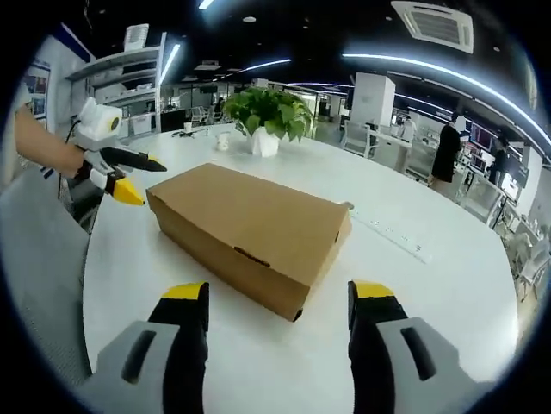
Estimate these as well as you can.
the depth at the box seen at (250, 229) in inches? approximately 7.6 inches
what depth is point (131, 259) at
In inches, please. approximately 9.0 inches
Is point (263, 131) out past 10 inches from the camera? yep
